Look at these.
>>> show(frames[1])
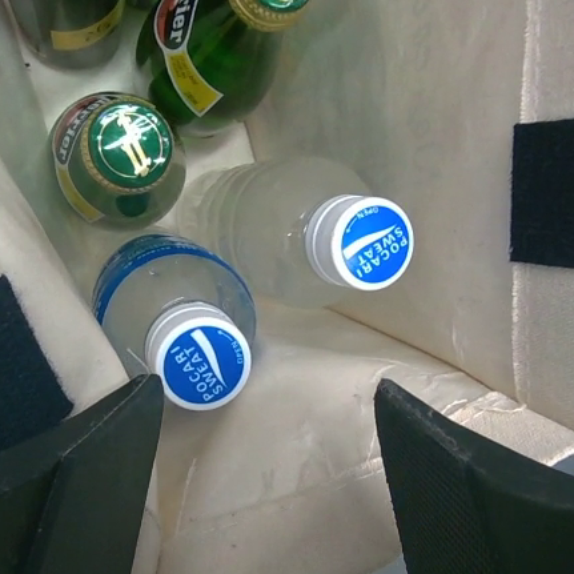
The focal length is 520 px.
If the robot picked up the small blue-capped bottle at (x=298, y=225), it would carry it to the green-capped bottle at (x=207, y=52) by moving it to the left in the frame.
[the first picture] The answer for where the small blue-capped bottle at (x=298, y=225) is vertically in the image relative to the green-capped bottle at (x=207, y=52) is down.
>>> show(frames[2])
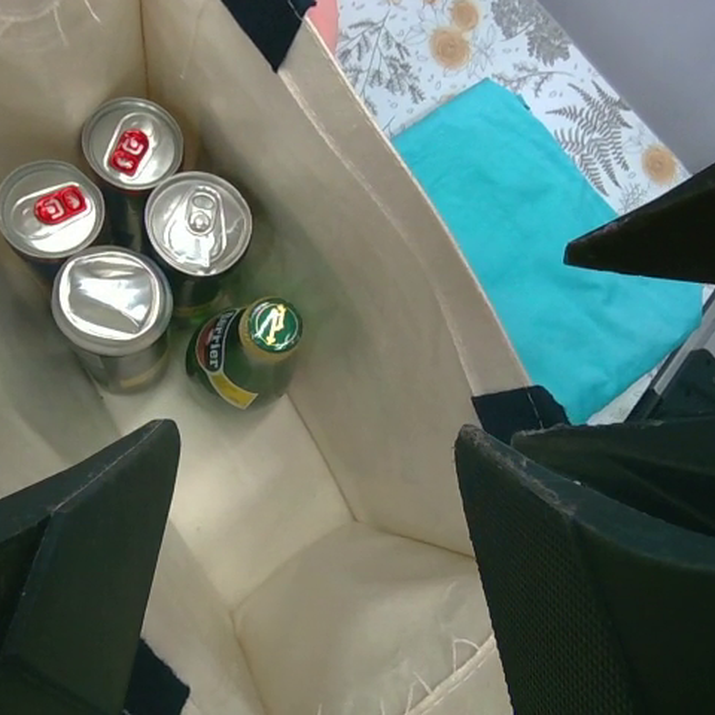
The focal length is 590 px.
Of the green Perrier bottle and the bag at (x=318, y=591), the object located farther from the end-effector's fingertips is the bag.
